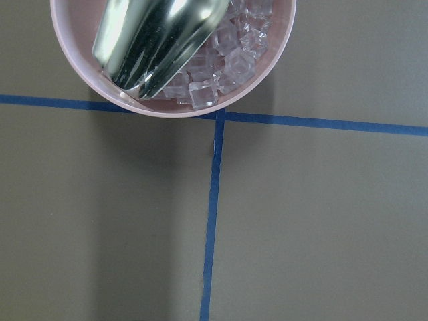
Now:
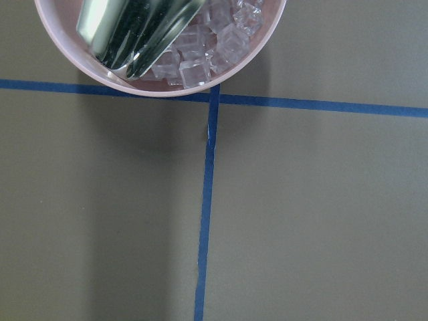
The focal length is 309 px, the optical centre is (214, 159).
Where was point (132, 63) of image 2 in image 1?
[144, 83]
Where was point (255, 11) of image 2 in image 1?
[261, 35]
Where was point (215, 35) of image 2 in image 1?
[222, 57]
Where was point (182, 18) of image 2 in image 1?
[193, 42]
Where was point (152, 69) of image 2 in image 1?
[163, 90]
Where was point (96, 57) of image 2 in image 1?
[110, 77]
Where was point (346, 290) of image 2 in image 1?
[347, 303]
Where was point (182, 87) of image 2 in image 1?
[191, 106]
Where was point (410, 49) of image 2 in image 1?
[408, 71]
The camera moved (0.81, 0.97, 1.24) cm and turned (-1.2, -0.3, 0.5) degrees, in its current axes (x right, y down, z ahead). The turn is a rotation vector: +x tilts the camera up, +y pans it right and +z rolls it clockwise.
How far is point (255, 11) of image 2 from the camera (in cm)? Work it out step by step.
In image 1: (261, 35)
Lens distortion: small
Corrected for the turn = (261, 35) rotated by (1.2, 0.3, -0.5) degrees = (262, 27)
Shift in y = 27 - 11 = 16 px
Pixels from centre = 27 - 159 = -132 px
Depth = (focal length * move down - pixels from centre * move ahead) / shift = (309 * 0.97 - (-132) * 1.24) / 16 = (299.73 - (-163.68)) / 16 = 463.41 / 16 = 29.0 cm
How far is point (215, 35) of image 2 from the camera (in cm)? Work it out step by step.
In image 1: (222, 57)
Lens distortion: small
Corrected for the turn = (222, 57) rotated by (1.2, 0.3, -0.5) degrees = (223, 50)
Shift in y = 50 - 35 = 15 px
Pixels from centre = 50 - 159 = -109 px
Depth = (focal length * move down - pixels from centre * move ahead) / shift = (309 * 0.97 - (-109) * 1.24) / 15 = (299.73 - (-135.16)) / 15 = 434.89 / 15 = 29.0 cm
